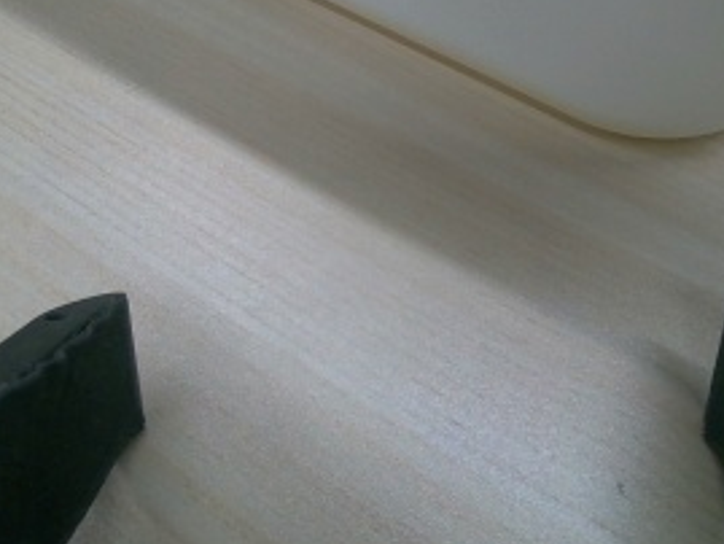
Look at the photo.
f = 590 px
1. Checking: how far is pixel (114, 351) from my camera right now? (in centimeters)
7.7
2. Pixel (469, 469) vs pixel (569, 208), which is nearer the lens?
pixel (469, 469)
3. Could you figure out which of pixel (606, 195) and pixel (394, 513) is farther away?
pixel (606, 195)
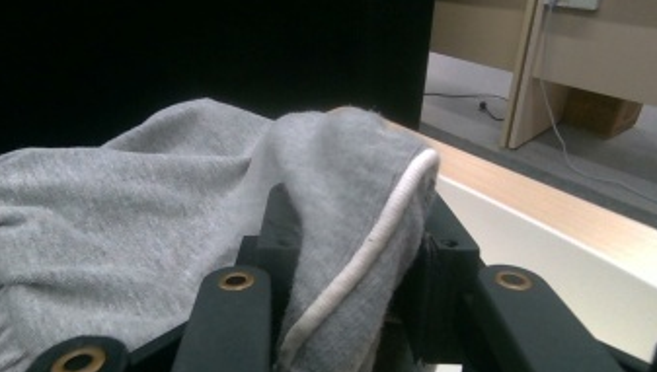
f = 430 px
4. Checking: how far is pixel (463, 141) from my camera right now? (in centimeters)
196.6
5. Pixel (78, 73) vs pixel (656, 110), which is nearer the lens?
pixel (78, 73)
6. Could you figure out which of pixel (591, 34) and pixel (160, 67) is farther away?
pixel (591, 34)
